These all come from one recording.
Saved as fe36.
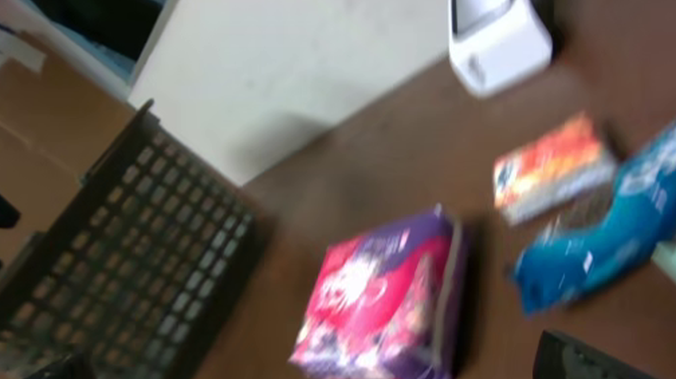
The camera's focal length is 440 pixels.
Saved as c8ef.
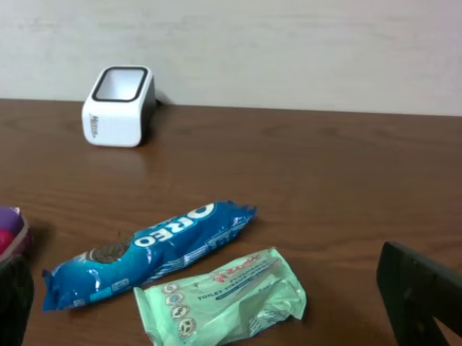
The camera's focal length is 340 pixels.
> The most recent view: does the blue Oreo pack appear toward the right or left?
left
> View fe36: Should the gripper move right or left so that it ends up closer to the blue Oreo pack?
right
